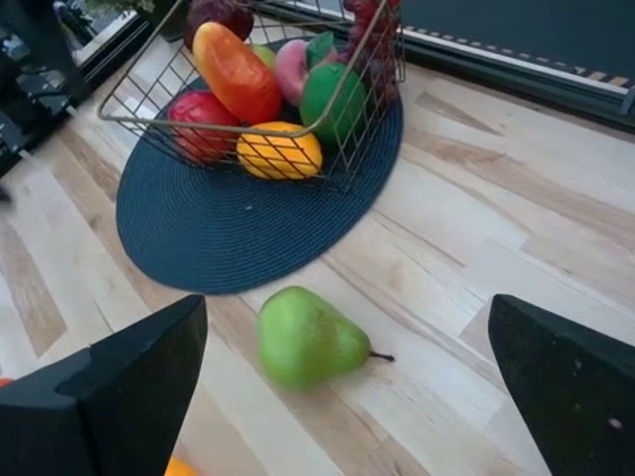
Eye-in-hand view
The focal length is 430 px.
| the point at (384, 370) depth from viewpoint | 0.329 m |
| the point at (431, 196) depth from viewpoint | 0.392 m |
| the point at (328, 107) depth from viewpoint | 0.358 m |
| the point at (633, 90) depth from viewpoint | 0.347 m |
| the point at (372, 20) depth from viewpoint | 0.374 m |
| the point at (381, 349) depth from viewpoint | 0.338 m |
